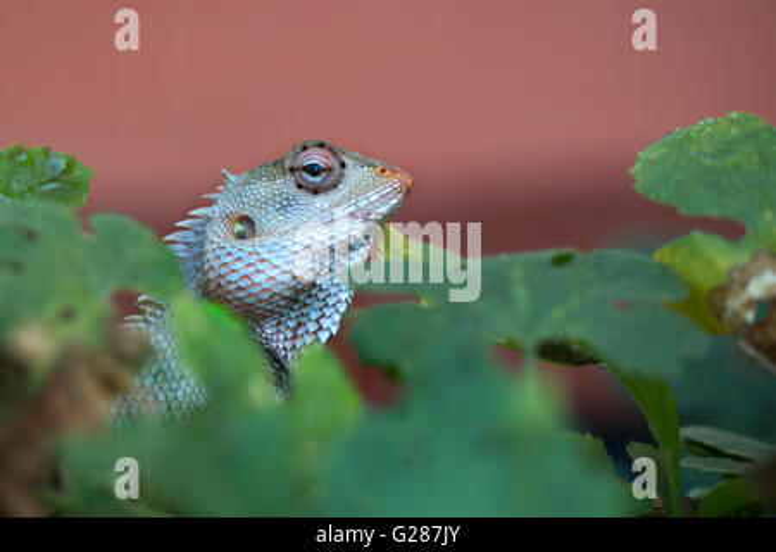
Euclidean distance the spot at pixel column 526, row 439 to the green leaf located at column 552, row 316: 2.5 cm.
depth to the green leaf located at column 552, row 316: 17.1 cm.
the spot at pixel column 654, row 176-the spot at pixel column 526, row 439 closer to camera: The spot at pixel column 526, row 439.
